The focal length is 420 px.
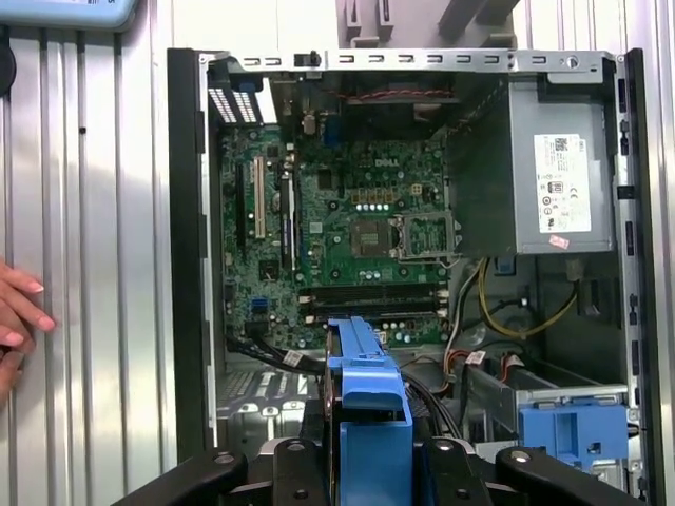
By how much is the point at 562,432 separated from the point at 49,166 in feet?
1.849

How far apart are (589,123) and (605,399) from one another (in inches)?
8.55

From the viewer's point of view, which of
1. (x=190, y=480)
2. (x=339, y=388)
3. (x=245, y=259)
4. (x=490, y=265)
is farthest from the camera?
(x=490, y=265)

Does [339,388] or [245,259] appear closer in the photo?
[339,388]

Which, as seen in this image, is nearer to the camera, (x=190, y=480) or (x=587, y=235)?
(x=190, y=480)

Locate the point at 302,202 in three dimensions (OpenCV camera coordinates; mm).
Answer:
(-37, -61, 456)

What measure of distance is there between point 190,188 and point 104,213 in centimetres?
22.8

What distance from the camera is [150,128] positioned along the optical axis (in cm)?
46.7

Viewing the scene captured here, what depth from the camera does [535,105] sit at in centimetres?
32.8

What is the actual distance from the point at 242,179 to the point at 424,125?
195mm

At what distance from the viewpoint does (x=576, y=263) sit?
1.260ft

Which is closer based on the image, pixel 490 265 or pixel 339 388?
pixel 339 388

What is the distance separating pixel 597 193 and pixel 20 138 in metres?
0.577

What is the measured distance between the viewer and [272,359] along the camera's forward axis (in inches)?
15.42

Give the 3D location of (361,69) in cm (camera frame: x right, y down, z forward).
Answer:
(1.9, -13.9, 30.4)

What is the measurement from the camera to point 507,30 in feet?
1.597

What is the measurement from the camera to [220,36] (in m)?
0.474

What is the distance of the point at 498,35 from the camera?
0.446 metres

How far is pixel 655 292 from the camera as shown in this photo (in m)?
0.313

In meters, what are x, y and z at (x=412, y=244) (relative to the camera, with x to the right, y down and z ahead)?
(0.085, -0.017, 0.462)

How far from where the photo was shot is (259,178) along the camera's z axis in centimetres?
44.0

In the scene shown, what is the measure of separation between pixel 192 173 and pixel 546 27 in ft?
1.520

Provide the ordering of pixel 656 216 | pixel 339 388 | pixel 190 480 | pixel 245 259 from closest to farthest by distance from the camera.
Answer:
pixel 190 480
pixel 339 388
pixel 656 216
pixel 245 259
